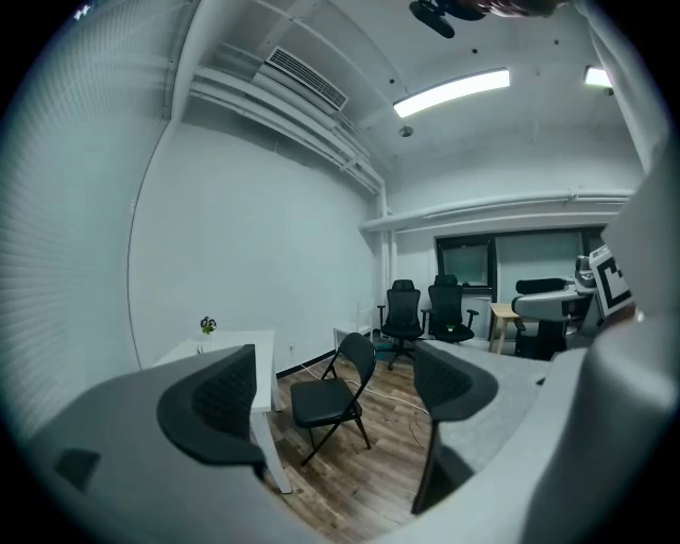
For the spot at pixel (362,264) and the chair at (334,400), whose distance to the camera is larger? The spot at pixel (362,264) is deeper.
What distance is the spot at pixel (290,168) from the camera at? About 177.7 cm.
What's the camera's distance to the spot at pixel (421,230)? Looks like 251.2 cm.
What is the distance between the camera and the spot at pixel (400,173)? Its depth is about 257.6 cm.
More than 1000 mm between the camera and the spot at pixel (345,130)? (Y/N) Y
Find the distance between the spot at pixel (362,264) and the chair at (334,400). Best guess: 222.9 cm.
